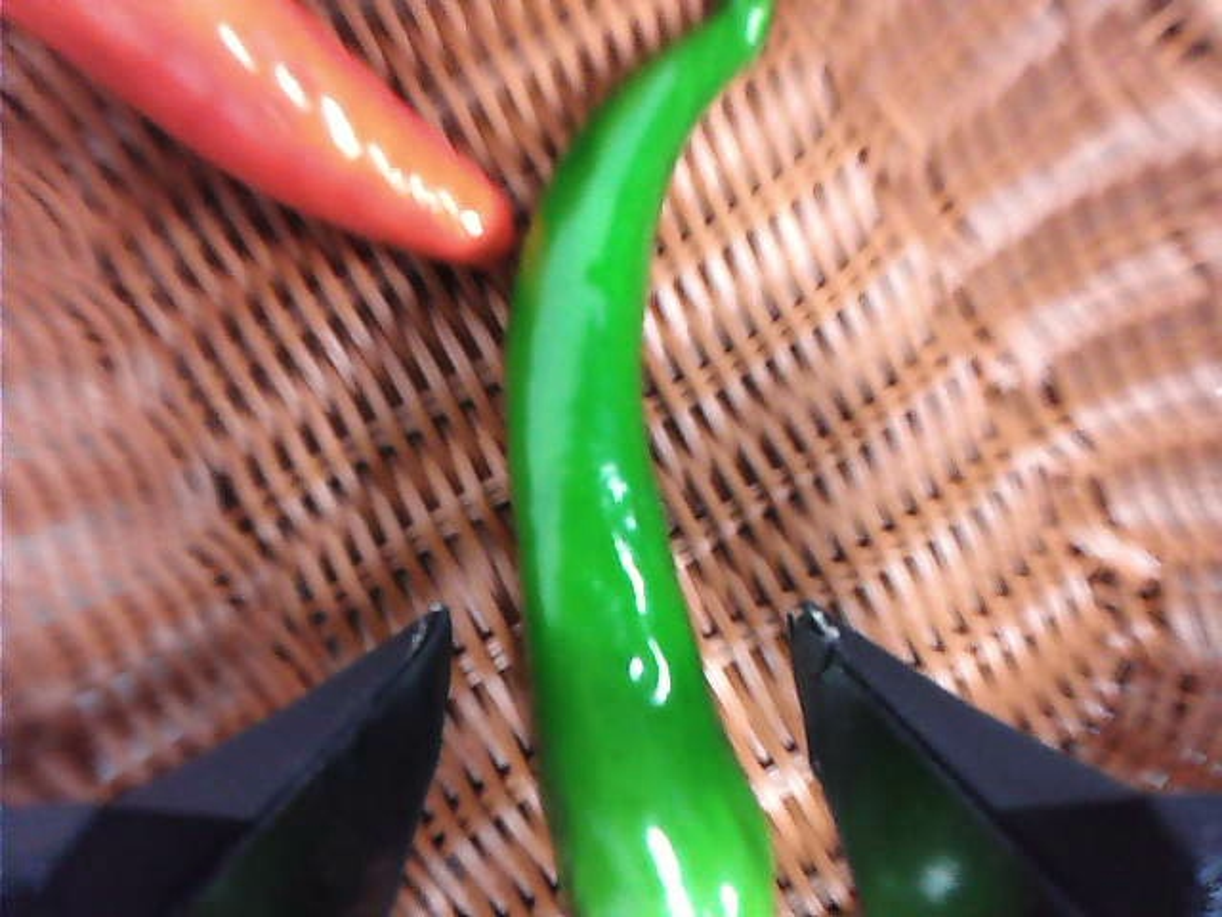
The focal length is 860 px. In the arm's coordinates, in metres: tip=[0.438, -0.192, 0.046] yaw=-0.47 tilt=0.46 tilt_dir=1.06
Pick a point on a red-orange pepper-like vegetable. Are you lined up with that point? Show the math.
Red-orange pepper-like vegetable: pixel (270, 107)
Spot straight below the gripper: (624, 635)
Gap right in the picture ~ -0.051 m
Gap up in the picture ~ 0.076 m
Picture right, in the arm's axes = (cos(yaw), sin(yaw)) = (cos(-0.47), sin(-0.47)) = (0.892, -0.453)
Picture up, in the arm's axes = (-sin(yaw), cos(yaw)) = (0.453, 0.892)
Move = gap right * picture right + gap up * picture up = -0.051 * (0.892, -0.453) + 0.076 * (0.453, 0.892) = (-0.011, 0.091) m
Goal = tip + move = (0.438, -0.192) + (-0.011, 0.091) = (0.427, -0.101) m
Distance to move = sqrt((-0.011)**2 + 0.091**2) = 0.092 m
Lined up (within 0.02 m)? 0.092 >= 0.02, so no
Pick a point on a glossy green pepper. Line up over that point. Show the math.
Glossy green pepper: pixel (602, 554)
Spot straight below the gripper: (624, 635)
Gap right in the picture ~ -0.004 m
Gap up in the picture ~ 0.012 m
Picture right, in the arm's axes = (cos(yaw), sin(yaw)) = (cos(-0.47), sin(-0.47)) = (0.892, -0.453)
Picture up, in the arm's axes = (-sin(yaw), cos(yaw)) = (0.453, 0.892)
Move = gap right * picture right + gap up * picture up = -0.004 * (0.892, -0.453) + 0.012 * (0.453, 0.892) = (0.002, 0.013) m
Goal = tip + move = (0.438, -0.192) + (0.002, 0.013) = (0.440, -0.179) m
Distance to move = sqrt(0.002**2 + 0.013**2) = 0.013 m
Lined up to begin with (within 0.02 m)? 0.013 < 0.02, so yes
